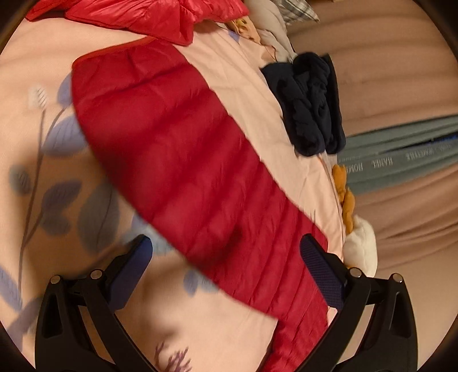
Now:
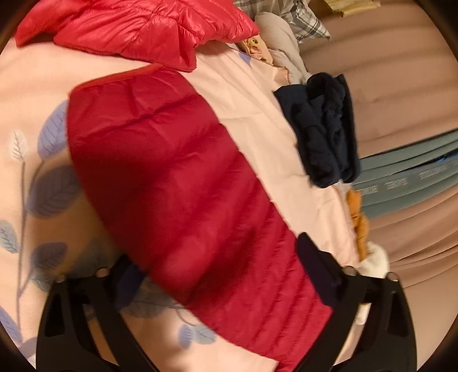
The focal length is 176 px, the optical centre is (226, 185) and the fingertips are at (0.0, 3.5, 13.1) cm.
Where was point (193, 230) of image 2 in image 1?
[190, 178]
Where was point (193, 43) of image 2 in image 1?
[192, 21]
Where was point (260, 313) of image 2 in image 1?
[257, 268]
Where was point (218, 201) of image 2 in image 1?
[212, 154]
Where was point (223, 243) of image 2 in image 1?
[218, 193]
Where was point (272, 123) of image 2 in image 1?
[260, 94]
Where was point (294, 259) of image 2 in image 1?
[284, 212]
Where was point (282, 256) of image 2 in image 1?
[274, 211]
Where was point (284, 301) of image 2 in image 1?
[280, 256]
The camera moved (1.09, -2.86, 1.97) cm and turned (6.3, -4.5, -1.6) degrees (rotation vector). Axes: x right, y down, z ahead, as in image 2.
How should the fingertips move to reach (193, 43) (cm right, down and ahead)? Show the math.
Same point in image 1: (192, 21)
Lens distortion: too large to triangulate
Depth ≈ 13.6 cm
Right of the camera ≈ -3.5 cm
Down from the camera ≈ -14.7 cm
From the fingertips = (right, down, depth) - fingertips = (-3.5, -14.7, 13.6) - (0.0, 3.5, 13.1) = (-3.5, -18.2, 0.5) cm
Between the fingers? no
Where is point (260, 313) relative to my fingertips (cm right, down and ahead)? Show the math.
Same point in image 1: (257, 268)
Lens distortion: too large to triangulate
Depth ≈ 14.3 cm
Right of the camera ≈ 3.4 cm
Down from the camera ≈ 13.1 cm
From the fingertips = (right, down, depth) - fingertips = (3.4, 13.1, 14.3) - (0.0, 3.5, 13.1) = (3.4, 9.6, 1.2) cm
Between the fingers? no
